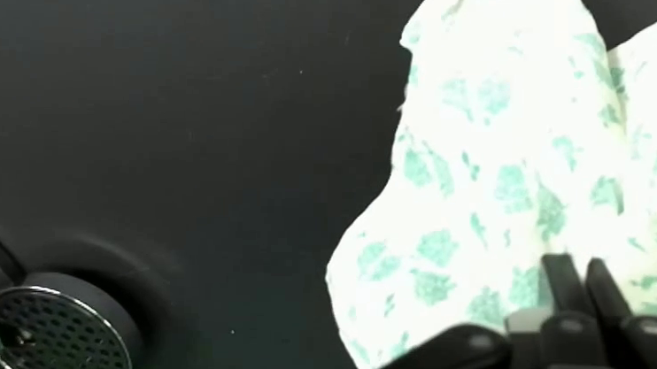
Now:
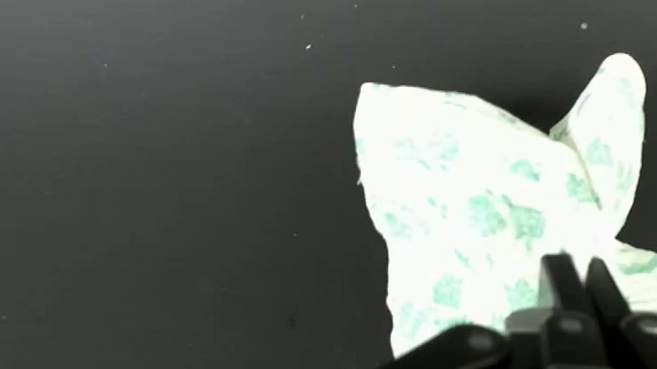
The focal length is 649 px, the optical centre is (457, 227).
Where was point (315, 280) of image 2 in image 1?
out of view
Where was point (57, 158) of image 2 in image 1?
out of view
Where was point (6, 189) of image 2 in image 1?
out of view
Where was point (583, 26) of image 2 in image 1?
out of view
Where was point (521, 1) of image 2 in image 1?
out of view
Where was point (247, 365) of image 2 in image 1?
[149, 45]
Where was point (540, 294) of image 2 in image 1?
moved
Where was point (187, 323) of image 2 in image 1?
out of view
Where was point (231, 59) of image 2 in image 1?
out of view
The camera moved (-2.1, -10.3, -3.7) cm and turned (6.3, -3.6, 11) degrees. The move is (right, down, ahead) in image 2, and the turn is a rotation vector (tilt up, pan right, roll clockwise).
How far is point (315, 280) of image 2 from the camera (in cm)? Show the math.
Same point in image 1: out of view, so can't triangulate
Depth by eye ≈ 34.2 cm
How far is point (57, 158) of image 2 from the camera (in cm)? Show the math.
Same point in image 1: out of view, so can't triangulate
Depth by eye ≈ 32.2 cm
